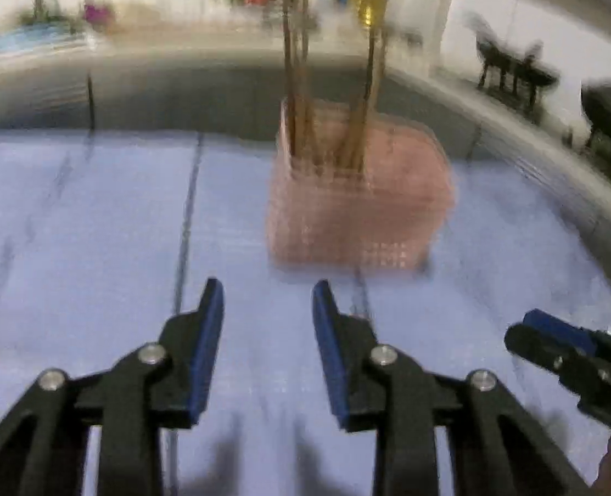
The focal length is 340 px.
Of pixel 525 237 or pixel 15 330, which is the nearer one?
pixel 15 330

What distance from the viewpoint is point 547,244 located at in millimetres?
464

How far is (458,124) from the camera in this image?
0.74 meters

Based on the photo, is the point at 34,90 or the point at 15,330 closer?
the point at 15,330

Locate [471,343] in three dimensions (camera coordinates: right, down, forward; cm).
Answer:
(16.4, 9.6, 29.6)

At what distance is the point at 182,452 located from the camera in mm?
174

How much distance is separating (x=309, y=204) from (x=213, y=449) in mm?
189

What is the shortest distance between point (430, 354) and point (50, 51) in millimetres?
693

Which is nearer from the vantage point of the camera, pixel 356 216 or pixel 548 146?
pixel 356 216

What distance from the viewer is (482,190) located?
1.777 feet

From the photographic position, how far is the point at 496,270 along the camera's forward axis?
0.39m

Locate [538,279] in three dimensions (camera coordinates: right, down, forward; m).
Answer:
(0.326, 0.053, 0.391)

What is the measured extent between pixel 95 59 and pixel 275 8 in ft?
2.26

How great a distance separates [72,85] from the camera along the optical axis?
42.3 cm

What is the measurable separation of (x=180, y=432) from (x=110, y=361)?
0.229 feet

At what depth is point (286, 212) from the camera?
0.27 metres

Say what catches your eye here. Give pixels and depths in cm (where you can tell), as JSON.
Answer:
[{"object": "blue cloth", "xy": [42, 250], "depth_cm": 23.3}, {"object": "pink mesh utensil holder", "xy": [358, 206]}]

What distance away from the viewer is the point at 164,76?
1.724 feet
